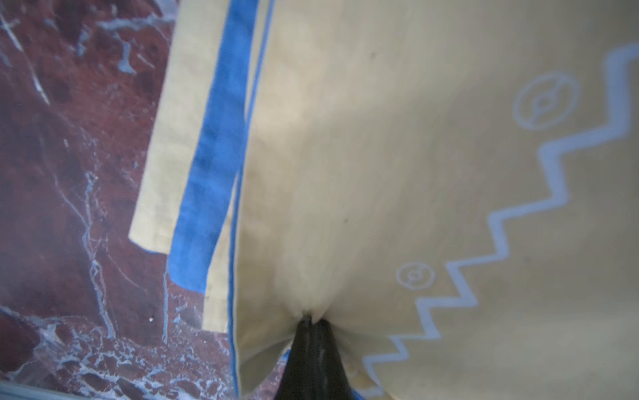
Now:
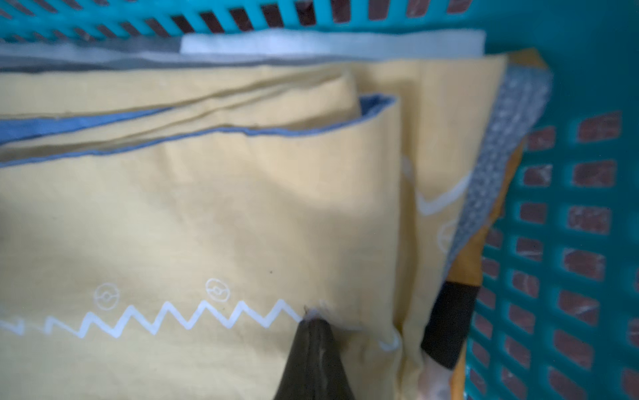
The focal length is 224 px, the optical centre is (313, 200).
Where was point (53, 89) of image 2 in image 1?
out of view
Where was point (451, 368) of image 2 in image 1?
out of view
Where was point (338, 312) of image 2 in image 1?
moved
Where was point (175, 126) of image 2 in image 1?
out of view
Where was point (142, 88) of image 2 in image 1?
out of view
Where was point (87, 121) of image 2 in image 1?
out of view
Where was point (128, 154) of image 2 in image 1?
out of view
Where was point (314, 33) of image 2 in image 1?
out of view
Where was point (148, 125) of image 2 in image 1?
out of view
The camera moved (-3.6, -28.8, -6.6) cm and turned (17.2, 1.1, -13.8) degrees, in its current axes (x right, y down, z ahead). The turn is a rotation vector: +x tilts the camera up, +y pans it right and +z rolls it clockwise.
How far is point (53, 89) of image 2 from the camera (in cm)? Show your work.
In image 1: out of view, so can't triangulate
Estimated depth ≈ 8.2 cm
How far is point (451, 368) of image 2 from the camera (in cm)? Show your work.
In image 1: out of view, so can't triangulate
Estimated depth ≈ 8.6 cm
